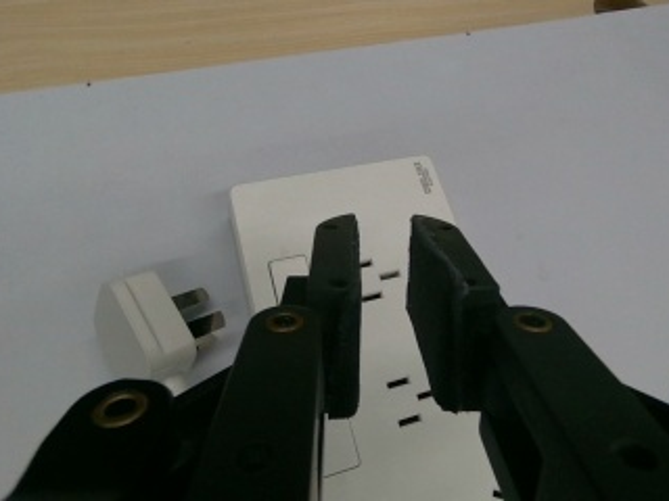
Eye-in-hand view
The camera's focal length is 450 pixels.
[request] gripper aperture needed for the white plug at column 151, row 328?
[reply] 1.4 in
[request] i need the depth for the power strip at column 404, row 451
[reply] 5.7 in
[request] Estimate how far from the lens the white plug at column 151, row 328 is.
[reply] 5.3 in
